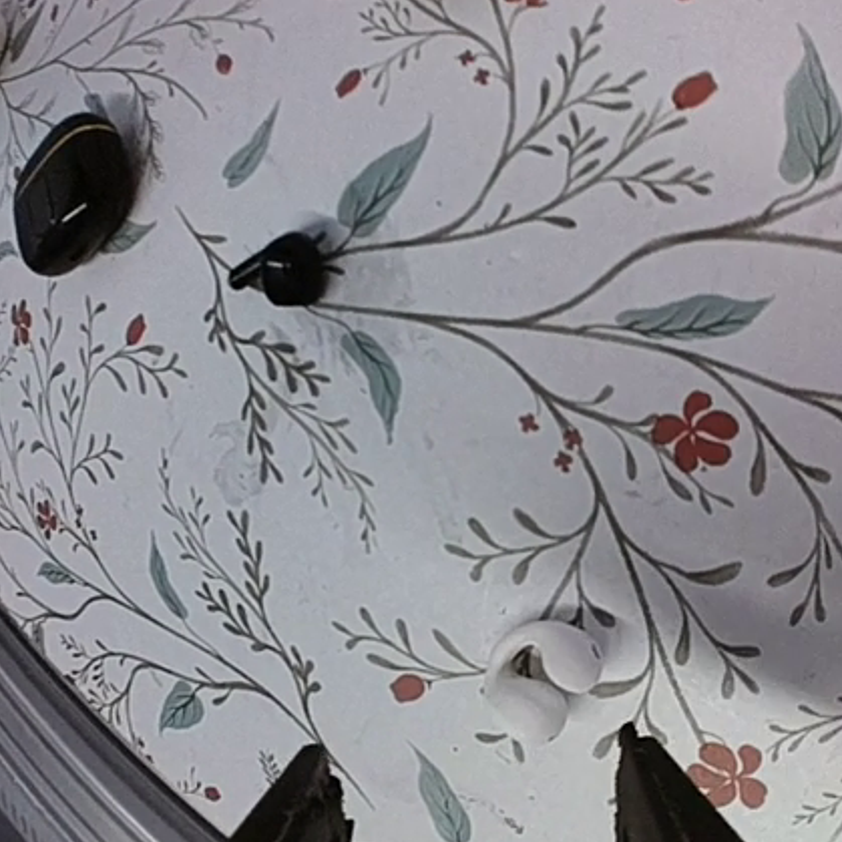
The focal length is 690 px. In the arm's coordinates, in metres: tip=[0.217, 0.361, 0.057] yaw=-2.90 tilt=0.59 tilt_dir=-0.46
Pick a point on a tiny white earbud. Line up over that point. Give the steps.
Tiny white earbud: at (543, 662)
Where the gripper would land: (576, 662)
Offset right in the image ≈ -0.006 m
Offset up in the image ≈ -0.001 m
Image right, in the arm's axes = (cos(yaw), sin(yaw)) = (cos(-2.90), sin(-2.90)) = (-0.971, -0.239)
Image up, in the arm's axes = (-sin(yaw), cos(yaw)) = (0.239, -0.971)
Move = offset right · image right + offset up · image up = -0.006 · (-0.971, -0.239) + (-0.001) · (0.239, -0.971) = (0.006, 0.002) m
New position = tip + move = (0.217, 0.361) + (0.006, 0.002) = (0.223, 0.363) m
Length of the move = √(0.006² + 0.002²) = 0.006 m
Lined up to begin with (within 0.02 m)? 0.006 < 0.02, so yes
